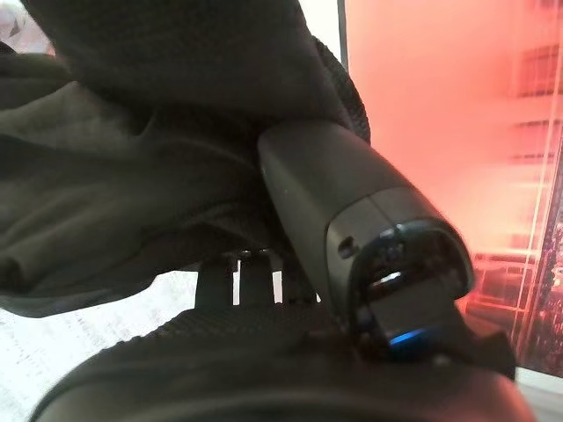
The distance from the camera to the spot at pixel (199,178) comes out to 0.097 metres.
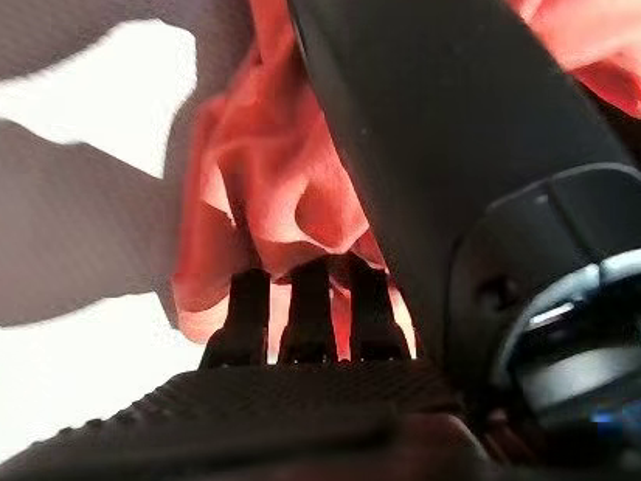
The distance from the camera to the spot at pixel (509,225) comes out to 0.052 metres.
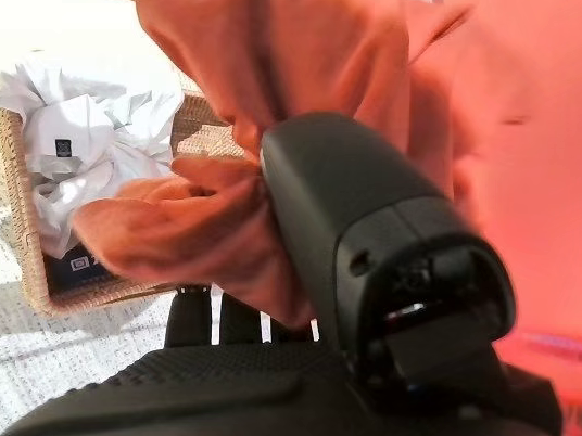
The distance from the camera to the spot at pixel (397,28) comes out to 0.098 metres.
